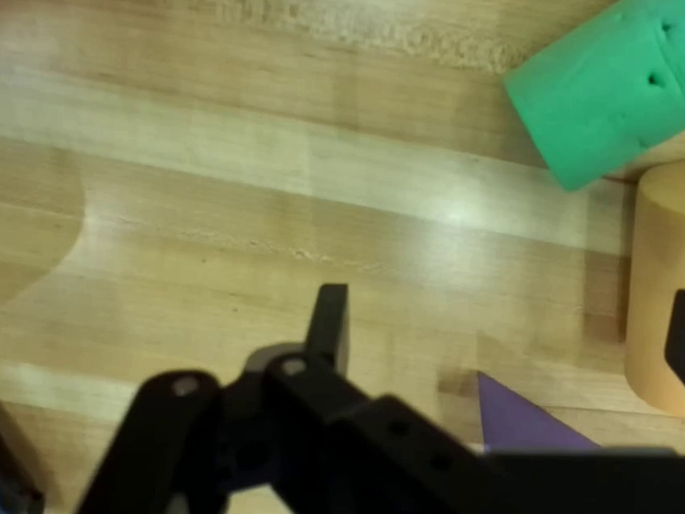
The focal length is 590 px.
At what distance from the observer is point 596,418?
23.8 cm

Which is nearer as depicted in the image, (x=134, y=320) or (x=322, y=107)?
(x=322, y=107)

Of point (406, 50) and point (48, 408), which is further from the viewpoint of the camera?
point (48, 408)

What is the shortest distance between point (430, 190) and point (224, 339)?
0.105 m

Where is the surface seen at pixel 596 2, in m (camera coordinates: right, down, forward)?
(0.071, -0.071, 0.158)

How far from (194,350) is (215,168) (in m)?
0.083

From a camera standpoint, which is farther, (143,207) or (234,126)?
(143,207)

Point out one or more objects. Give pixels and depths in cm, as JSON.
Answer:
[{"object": "purple wedge", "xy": [520, 423], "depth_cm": 22.1}, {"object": "table", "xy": [206, 220], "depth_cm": 21.6}]

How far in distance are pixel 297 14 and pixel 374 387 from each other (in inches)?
5.76

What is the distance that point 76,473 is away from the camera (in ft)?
0.992

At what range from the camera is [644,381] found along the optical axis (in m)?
0.180

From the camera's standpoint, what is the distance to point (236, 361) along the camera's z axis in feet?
0.818

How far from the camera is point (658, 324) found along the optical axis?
16.7 centimetres

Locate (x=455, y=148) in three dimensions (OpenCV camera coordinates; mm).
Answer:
(36, -35, 187)

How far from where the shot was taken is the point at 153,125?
19.9 centimetres

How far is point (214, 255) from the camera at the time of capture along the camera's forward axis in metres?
0.223

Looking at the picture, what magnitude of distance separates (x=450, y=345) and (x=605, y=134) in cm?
11.3

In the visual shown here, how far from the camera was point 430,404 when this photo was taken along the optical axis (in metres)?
0.248
